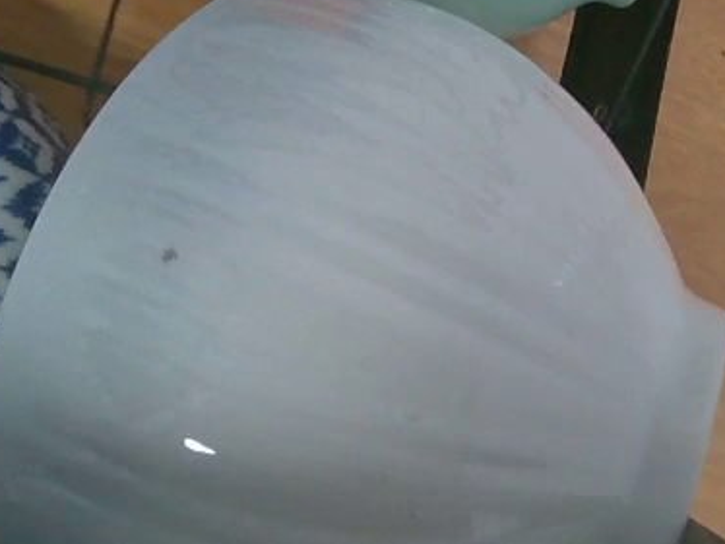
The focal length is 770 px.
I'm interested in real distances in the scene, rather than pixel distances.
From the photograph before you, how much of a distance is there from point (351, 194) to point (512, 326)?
21mm

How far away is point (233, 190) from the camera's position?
7.2 centimetres

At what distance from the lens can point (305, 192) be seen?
0.073 metres

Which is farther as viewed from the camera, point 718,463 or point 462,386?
point 718,463

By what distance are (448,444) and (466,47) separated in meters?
0.046

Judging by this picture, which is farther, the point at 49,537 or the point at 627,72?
the point at 627,72

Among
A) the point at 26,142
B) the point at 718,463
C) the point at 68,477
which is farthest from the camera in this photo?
the point at 718,463

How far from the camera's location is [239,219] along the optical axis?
2.80 inches

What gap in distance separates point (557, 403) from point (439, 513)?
1.6 centimetres

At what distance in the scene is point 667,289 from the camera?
3.55 inches

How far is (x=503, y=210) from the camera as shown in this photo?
0.080 m

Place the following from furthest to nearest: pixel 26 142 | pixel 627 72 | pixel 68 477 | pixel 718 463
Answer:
1. pixel 718 463
2. pixel 627 72
3. pixel 26 142
4. pixel 68 477

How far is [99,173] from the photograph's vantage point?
0.237ft

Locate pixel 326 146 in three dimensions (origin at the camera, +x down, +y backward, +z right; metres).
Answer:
(-0.012, -0.076, -0.004)

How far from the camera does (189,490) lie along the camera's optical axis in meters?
0.068

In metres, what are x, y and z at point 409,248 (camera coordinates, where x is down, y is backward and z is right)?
(-0.002, -0.074, 0.004)

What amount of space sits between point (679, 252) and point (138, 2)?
0.691 feet

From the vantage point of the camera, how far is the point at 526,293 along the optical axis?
0.078m

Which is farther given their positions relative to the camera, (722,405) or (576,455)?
(722,405)

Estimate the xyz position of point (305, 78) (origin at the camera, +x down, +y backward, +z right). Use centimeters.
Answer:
(-2.0, -7.9, -0.6)

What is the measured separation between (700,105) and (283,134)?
26.5 cm

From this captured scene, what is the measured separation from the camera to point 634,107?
20.9 centimetres
